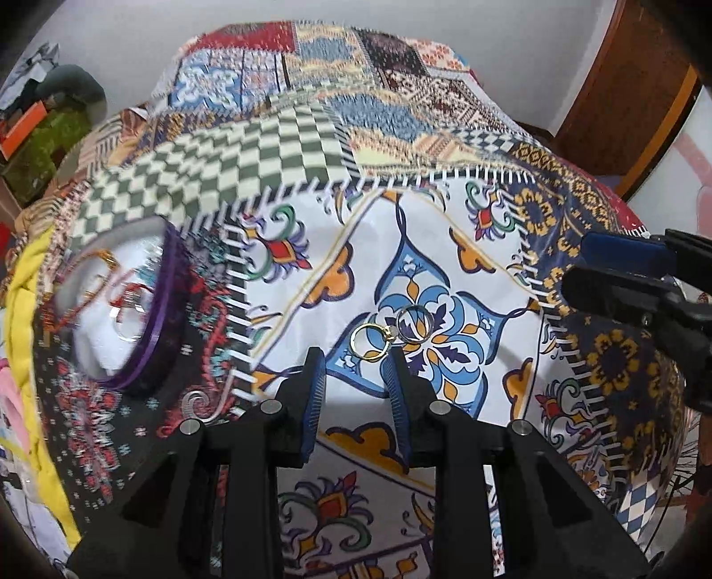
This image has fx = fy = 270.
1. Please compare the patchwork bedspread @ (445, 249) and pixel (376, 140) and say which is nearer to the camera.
The patchwork bedspread @ (445, 249).
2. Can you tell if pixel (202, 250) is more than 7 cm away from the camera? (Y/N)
Y.
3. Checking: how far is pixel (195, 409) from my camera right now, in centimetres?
10.8 cm.
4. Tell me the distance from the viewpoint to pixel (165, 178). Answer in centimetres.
16.2 cm.
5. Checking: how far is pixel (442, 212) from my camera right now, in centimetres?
15.9 cm.
